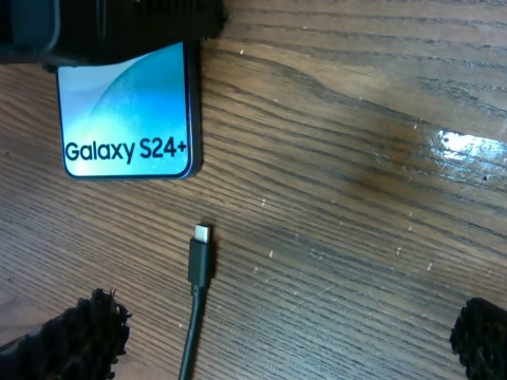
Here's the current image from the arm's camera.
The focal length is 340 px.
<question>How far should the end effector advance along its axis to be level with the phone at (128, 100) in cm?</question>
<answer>8.4 centimetres</answer>
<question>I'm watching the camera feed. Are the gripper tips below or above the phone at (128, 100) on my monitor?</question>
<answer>below</answer>
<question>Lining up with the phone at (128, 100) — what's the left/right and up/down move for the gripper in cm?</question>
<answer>7.7 centimetres to the left, 4.3 centimetres up</answer>
